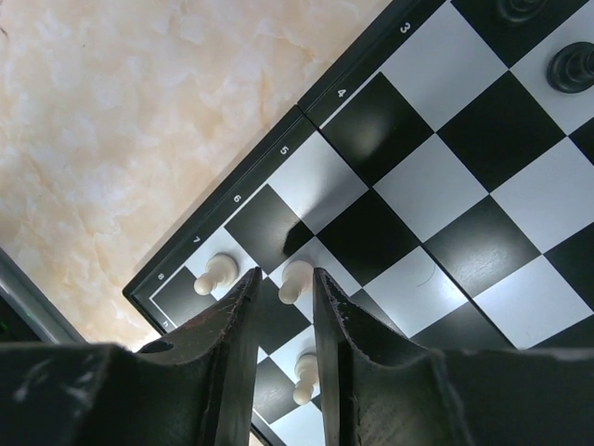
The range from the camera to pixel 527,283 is 14 cm.
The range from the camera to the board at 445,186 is 14 cm.
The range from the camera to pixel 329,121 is 15 cm.
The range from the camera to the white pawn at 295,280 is 16 cm.
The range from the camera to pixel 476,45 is 13 cm.
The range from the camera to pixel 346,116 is 15 cm.
